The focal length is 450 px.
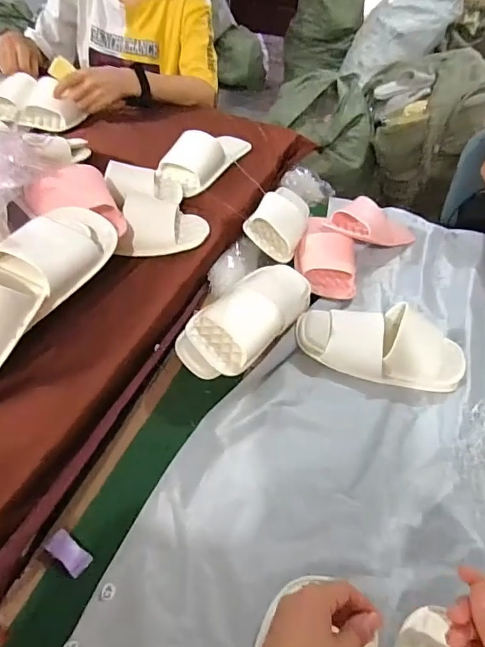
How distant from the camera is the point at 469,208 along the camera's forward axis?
116.1 centimetres

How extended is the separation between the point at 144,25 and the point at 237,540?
1170 mm

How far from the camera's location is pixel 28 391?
1.463 ft

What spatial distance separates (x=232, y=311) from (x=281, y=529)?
260 mm

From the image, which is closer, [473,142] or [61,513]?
[61,513]

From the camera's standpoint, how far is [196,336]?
1.864 feet

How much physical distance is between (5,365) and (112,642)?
0.269 m

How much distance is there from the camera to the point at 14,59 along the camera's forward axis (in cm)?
89.4

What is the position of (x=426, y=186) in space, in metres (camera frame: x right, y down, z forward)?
(0.775, -0.576, 1.887)

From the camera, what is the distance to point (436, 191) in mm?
1875

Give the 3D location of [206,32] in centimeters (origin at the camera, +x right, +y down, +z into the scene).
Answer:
(-8.3, -66.8, 103.1)

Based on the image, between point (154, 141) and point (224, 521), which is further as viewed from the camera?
point (154, 141)

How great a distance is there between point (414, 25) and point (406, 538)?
2.623 m

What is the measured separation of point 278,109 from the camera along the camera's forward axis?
6.765 feet

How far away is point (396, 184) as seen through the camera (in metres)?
2.064

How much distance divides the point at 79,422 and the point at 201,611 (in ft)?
0.686

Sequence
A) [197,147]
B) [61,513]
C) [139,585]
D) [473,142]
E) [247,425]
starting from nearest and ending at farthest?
[139,585] → [61,513] → [247,425] → [197,147] → [473,142]

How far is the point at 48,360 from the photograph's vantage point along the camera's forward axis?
46.8 centimetres

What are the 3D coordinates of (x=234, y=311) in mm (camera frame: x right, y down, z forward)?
(-10, -16, 577)

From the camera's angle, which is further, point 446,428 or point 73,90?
point 73,90

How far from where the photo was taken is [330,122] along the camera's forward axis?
1997mm

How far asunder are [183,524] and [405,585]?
0.228m

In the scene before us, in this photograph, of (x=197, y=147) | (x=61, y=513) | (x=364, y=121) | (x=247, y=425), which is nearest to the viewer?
(x=61, y=513)
